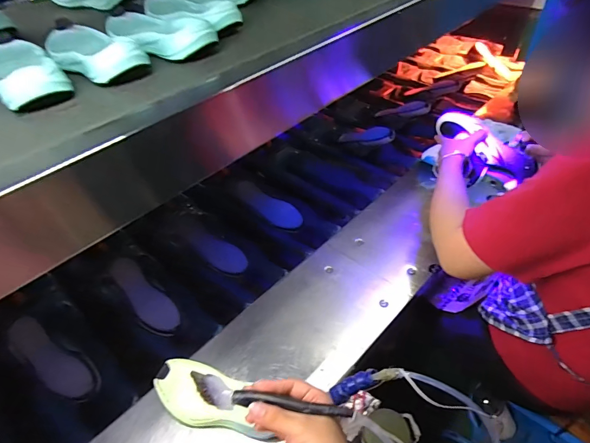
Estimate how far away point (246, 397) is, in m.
0.36
